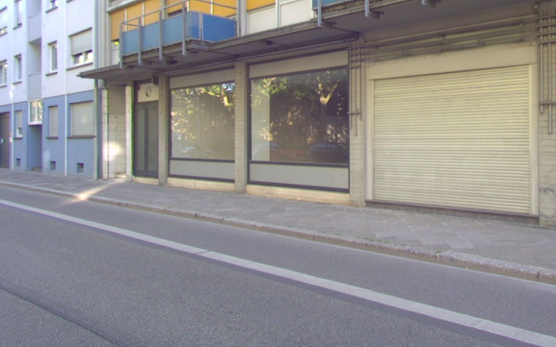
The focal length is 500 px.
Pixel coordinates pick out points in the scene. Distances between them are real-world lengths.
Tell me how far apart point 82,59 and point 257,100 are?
12.6 metres

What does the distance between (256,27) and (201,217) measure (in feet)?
16.8

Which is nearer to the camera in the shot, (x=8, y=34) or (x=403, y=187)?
(x=403, y=187)

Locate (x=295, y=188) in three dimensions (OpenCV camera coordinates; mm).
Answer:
(430, 332, 12034)

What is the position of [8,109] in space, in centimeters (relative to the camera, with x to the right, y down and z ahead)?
(-1411, -338, 2849)

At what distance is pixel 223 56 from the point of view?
1331 cm

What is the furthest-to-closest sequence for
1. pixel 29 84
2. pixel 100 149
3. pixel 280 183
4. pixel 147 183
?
pixel 29 84 > pixel 100 149 > pixel 147 183 > pixel 280 183

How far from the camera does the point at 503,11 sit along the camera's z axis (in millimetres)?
7856

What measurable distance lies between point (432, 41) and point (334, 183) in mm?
3763

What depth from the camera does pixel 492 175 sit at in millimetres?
8287

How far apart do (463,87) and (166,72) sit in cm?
1019

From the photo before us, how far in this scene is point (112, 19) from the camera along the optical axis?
18857 mm

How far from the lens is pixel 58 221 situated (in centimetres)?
1068

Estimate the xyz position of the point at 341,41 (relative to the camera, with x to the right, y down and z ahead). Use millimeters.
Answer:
(1358, -2736, 10462)

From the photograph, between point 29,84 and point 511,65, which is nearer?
point 511,65

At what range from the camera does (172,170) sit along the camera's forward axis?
635 inches

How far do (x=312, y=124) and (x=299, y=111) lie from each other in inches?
34.8

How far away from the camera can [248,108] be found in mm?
13243

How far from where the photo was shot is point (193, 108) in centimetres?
1680

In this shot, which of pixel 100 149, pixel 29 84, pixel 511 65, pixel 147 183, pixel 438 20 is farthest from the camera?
pixel 29 84

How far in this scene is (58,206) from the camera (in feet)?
45.2

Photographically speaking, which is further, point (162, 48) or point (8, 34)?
point (8, 34)

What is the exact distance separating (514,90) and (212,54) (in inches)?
303
